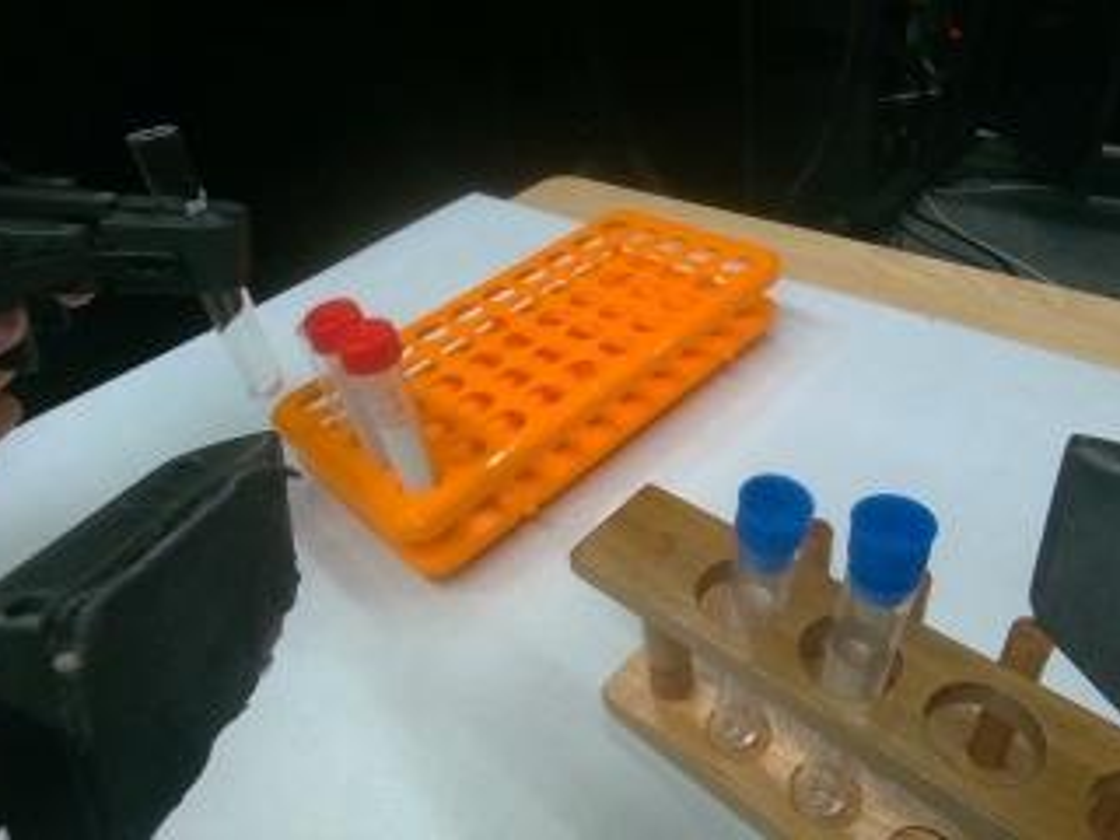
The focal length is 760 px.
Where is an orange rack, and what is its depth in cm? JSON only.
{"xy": [561, 355], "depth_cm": 36.1}
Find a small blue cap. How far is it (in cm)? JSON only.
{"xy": [897, 526], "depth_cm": 15.0}
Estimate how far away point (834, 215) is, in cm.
160.9
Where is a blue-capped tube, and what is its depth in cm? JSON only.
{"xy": [778, 505], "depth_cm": 16.5}
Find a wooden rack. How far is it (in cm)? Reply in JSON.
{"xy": [995, 761], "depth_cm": 16.0}
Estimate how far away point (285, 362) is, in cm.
48.5
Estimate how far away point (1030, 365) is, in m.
0.369
